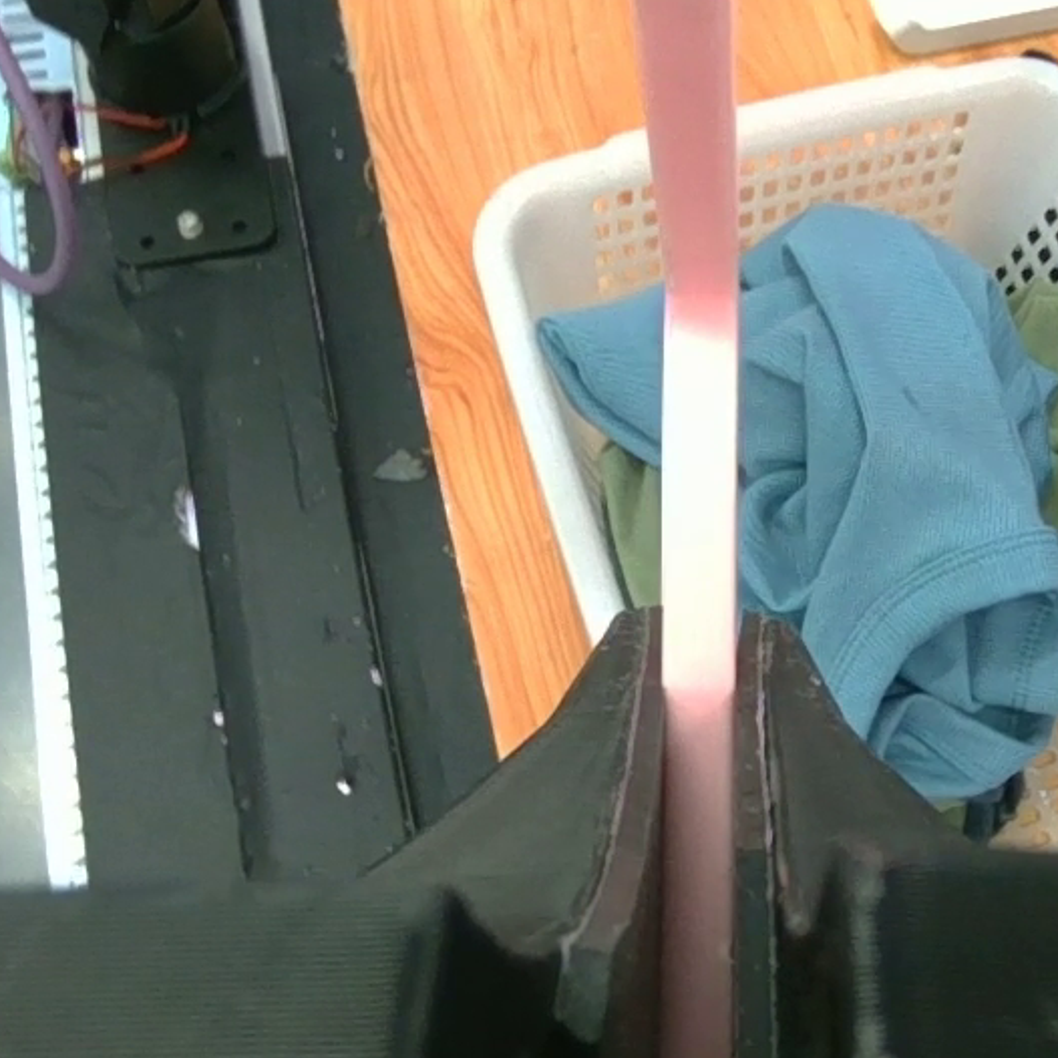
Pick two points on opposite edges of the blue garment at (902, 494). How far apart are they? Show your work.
True size ≈ 21.4 cm
Opposite edges: (816, 210), (992, 787)
Apparent size = √((992 - 816)² + (787 - 210)²) = 603 px
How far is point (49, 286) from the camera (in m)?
0.560
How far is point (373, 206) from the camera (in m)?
0.605
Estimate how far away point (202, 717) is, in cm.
50.0
